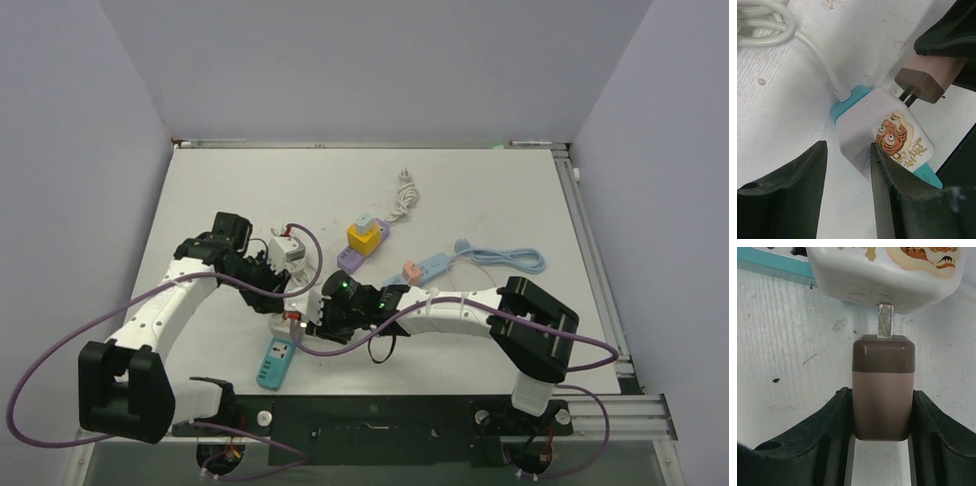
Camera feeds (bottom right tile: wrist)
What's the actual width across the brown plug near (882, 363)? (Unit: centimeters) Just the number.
2.6
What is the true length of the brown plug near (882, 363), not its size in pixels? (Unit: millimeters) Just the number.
60
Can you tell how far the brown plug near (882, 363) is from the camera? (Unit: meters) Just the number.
0.114
